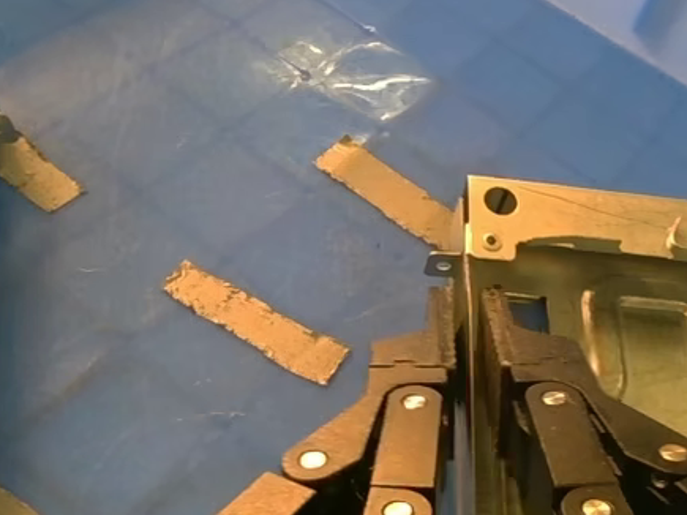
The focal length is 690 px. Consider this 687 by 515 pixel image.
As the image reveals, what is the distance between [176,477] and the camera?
189 millimetres

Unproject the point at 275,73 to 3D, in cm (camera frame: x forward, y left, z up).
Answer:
(27.6, 2.5, 7.0)

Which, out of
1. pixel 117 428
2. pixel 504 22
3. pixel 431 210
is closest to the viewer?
pixel 117 428

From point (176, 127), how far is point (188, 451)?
11.9 cm

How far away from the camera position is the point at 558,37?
312 millimetres

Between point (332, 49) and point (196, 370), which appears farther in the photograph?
point (332, 49)

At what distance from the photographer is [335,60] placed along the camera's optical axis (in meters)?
0.285

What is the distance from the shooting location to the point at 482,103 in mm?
282

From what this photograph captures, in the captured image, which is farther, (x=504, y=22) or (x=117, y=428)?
(x=504, y=22)

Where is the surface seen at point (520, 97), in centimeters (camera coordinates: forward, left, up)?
(28.6, -7.4, 6.7)

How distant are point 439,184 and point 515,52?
0.289 ft

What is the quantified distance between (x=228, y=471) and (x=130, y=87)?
0.484ft

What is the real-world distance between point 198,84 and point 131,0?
51 millimetres

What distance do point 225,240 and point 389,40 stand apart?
0.121 m

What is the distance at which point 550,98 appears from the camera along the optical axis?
0.289m

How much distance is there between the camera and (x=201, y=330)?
0.701 feet

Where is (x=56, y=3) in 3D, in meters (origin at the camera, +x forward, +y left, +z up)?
(0.284, 0.108, 0.096)

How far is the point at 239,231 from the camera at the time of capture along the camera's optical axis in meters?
0.235

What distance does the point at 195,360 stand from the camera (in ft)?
0.684

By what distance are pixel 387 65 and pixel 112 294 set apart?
143 millimetres

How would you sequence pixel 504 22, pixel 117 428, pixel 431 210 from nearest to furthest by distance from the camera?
pixel 117 428 → pixel 431 210 → pixel 504 22

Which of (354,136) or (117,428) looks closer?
(117,428)

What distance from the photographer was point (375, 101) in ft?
0.900
